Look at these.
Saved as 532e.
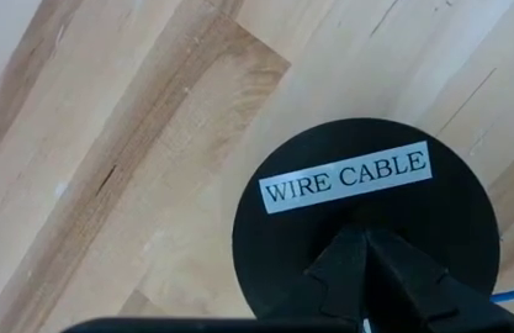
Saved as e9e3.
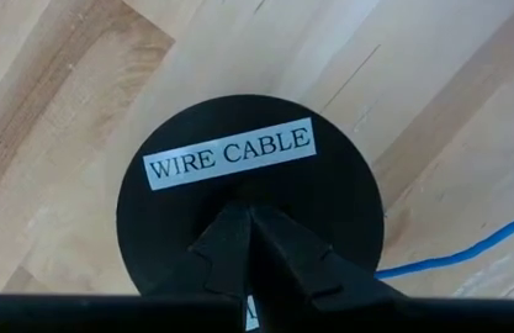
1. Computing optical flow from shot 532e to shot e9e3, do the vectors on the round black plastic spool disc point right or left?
left
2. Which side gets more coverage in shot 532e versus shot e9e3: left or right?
left
